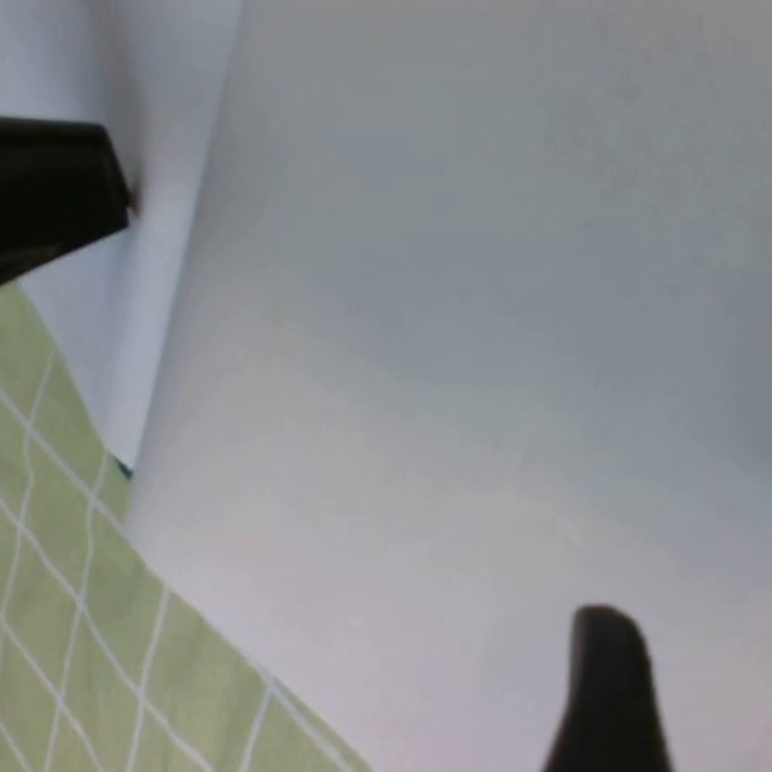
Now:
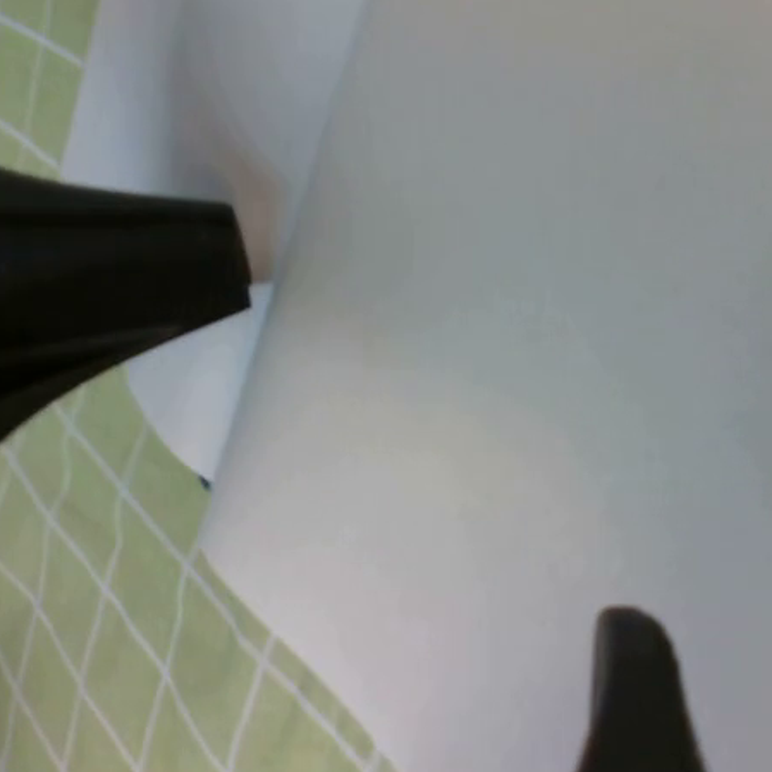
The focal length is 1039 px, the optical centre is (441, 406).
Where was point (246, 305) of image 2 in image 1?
[124, 225]
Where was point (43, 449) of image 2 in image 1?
out of view
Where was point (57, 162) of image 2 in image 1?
out of view
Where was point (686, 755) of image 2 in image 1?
on the gripper
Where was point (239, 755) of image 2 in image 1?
[150, 673]
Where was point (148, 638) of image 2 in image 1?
[62, 570]
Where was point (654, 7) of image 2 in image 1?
out of view
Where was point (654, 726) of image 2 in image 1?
on the gripper
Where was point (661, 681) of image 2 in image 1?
on the gripper
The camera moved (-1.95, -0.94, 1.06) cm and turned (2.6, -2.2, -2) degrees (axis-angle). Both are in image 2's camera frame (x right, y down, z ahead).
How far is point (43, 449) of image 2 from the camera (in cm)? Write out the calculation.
Match in image 1: out of view, so can't triangulate
Estimated depth ≈ 40.1 cm
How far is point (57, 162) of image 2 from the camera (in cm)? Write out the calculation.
Match in image 1: out of view, so can't triangulate
Estimated depth ≈ 39.7 cm
